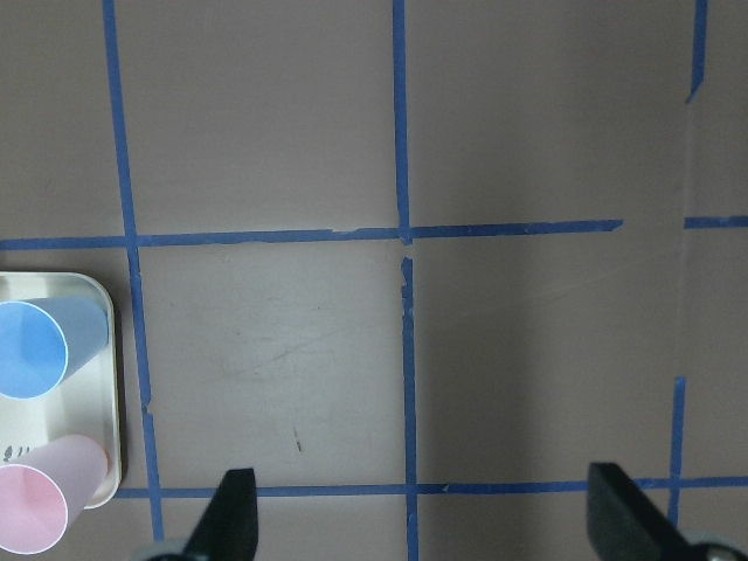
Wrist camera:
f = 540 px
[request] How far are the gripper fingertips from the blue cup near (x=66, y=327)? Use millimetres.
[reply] Estimated at 354 millimetres.
